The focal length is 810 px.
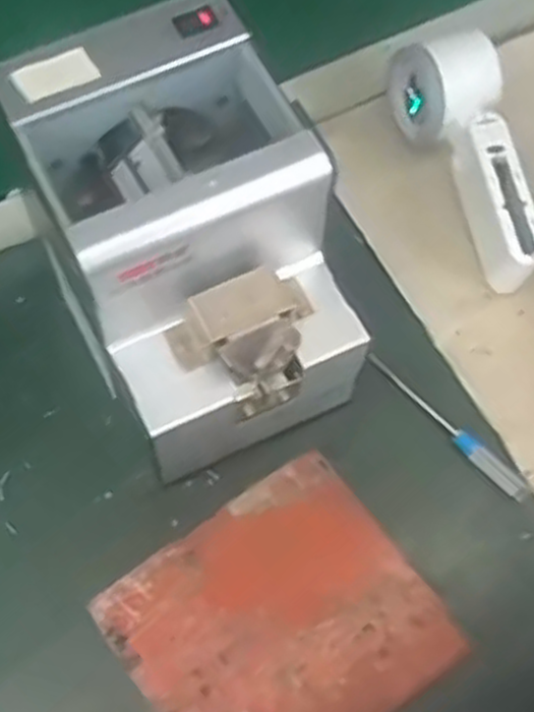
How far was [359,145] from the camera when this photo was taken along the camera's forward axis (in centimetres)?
57.3

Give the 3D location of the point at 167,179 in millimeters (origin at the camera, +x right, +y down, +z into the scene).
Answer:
(-48, -81, 401)

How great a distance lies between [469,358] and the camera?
0.504 metres

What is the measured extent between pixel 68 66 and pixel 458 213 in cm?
26.5

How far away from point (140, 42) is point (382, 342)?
0.696ft

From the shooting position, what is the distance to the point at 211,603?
0.384m

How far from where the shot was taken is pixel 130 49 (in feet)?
1.336

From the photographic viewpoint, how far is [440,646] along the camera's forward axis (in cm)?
38.1

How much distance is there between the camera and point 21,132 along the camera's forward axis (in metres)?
0.388

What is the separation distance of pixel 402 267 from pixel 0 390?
0.260 metres

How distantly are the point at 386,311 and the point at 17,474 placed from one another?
9.52 inches

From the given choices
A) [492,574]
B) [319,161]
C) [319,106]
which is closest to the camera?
[319,161]

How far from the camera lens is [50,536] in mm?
440

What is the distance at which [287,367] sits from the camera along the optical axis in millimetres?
409

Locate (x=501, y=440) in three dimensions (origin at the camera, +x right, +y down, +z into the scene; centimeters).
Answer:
(13.7, 5.1, 47.7)

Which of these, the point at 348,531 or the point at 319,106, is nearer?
the point at 348,531

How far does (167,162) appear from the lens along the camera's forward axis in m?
0.398

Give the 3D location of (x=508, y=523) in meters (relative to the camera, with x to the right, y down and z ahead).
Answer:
(0.136, 0.096, 0.454)

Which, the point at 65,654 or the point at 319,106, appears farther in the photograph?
the point at 319,106

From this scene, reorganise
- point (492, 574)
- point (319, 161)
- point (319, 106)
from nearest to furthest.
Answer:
point (319, 161) < point (492, 574) < point (319, 106)

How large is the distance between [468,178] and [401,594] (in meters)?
0.275

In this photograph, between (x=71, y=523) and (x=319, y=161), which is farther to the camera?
(x=71, y=523)

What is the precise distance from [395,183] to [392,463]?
19.7 cm
